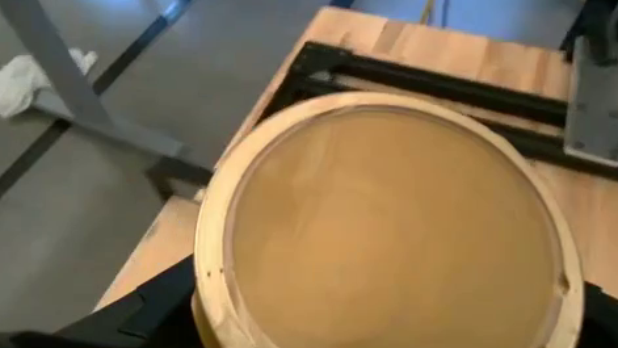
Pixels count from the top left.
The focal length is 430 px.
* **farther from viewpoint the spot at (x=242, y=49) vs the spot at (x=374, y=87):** spot at (x=242, y=49)
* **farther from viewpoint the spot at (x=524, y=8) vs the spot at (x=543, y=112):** spot at (x=524, y=8)
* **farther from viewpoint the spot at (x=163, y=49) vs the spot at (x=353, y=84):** spot at (x=163, y=49)
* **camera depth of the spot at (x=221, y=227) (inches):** 2.2
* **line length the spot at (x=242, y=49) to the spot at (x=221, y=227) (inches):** 66.8
